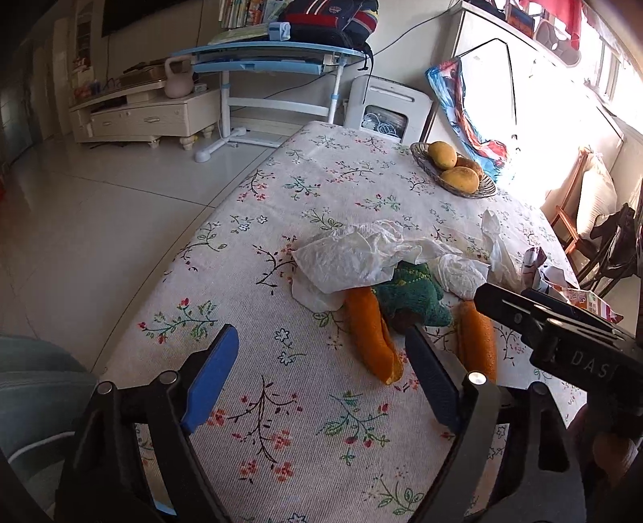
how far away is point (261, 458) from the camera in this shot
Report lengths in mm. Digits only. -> 91
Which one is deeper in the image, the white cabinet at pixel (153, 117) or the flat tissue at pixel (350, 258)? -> white cabinet
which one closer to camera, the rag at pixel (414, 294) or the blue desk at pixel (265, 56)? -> rag
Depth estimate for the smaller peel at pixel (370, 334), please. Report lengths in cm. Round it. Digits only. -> 13
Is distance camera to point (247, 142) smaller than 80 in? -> Yes.
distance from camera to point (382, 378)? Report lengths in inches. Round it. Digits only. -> 5
